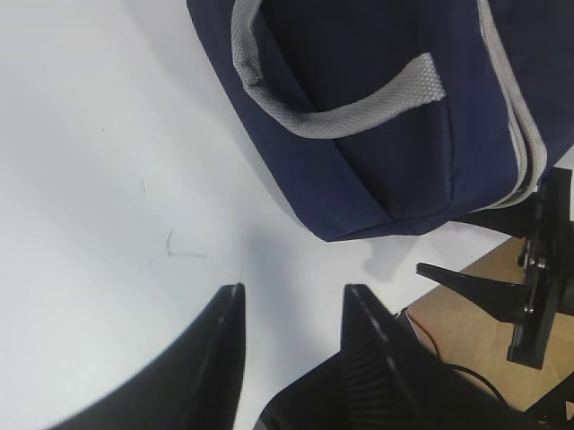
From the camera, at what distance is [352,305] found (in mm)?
105

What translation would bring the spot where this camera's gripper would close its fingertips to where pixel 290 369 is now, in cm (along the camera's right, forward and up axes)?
(0.0, 29.9, -12.5)

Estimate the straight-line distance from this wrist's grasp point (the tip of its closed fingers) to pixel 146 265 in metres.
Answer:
0.296

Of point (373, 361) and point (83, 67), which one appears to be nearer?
point (373, 361)

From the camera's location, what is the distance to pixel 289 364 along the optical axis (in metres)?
0.418

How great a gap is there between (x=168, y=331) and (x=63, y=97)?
0.221 m

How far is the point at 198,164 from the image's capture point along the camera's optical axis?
40.6 centimetres

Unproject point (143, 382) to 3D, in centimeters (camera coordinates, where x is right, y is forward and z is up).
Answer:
(-2.4, 7.3, -3.0)

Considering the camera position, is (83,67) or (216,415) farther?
(83,67)

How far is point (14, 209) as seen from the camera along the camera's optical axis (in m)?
0.360

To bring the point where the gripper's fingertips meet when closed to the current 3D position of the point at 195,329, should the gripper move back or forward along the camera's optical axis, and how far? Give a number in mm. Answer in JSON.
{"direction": "back", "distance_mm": 28}

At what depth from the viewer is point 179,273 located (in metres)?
0.394

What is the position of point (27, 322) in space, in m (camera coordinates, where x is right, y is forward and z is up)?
(-0.208, 0.357, -0.098)

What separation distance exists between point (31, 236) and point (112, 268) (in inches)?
2.65

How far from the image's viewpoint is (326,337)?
16.98 inches

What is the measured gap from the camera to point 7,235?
0.358 metres

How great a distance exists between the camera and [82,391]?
0.366 meters

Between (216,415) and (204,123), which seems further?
(204,123)

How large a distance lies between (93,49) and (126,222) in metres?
0.153

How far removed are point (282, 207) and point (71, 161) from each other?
0.621ft

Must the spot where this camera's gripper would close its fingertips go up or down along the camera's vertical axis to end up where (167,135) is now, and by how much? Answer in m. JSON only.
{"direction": "up", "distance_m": 0.094}

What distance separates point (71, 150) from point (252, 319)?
0.713 ft

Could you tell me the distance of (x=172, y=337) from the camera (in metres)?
0.389

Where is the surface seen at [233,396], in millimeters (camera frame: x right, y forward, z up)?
(-12, 101, -45)

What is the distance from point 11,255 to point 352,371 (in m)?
0.345
